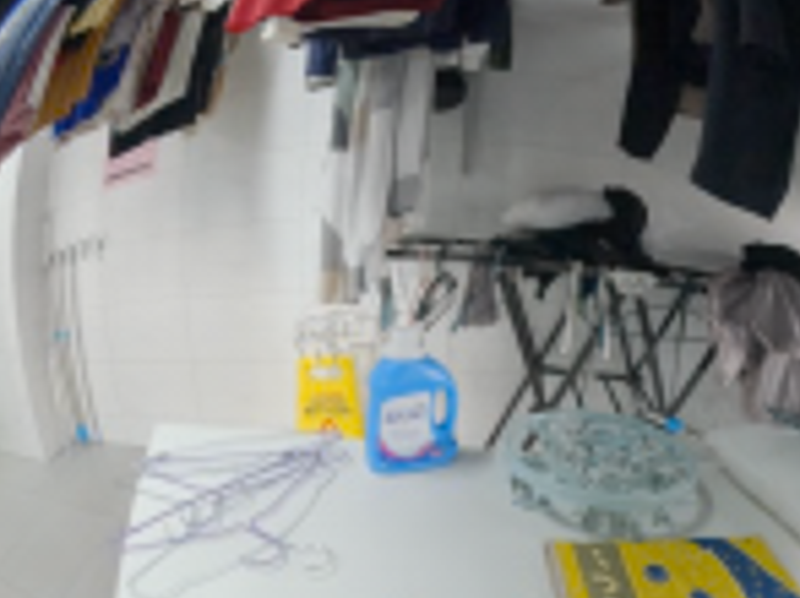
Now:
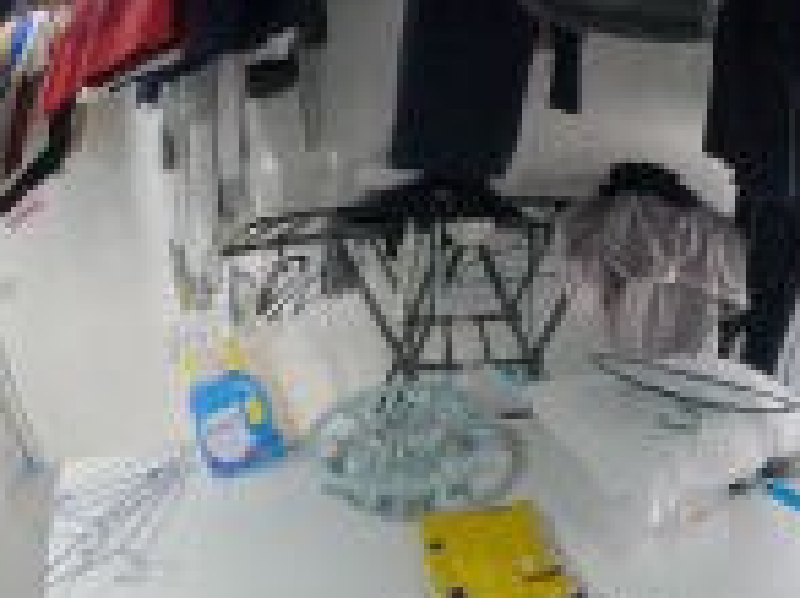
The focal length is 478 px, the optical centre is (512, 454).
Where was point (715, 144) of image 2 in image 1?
out of view
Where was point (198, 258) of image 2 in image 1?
[357, 248]
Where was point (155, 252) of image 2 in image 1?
[277, 247]
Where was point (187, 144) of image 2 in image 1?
[364, 128]
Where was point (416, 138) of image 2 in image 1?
[722, 163]
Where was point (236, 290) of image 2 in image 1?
[389, 293]
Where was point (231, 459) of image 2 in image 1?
[403, 453]
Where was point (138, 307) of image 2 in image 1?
[245, 300]
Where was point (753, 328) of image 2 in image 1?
out of view
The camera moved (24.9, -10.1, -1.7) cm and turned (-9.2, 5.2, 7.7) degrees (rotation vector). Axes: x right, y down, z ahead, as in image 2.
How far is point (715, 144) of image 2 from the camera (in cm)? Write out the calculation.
In image 1: out of view, so can't triangulate
Depth ≈ 107.4 cm
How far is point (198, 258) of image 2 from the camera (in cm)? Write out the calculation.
In image 1: (357, 248)
Lens distortion: too large to triangulate
Depth ≈ 92.8 cm
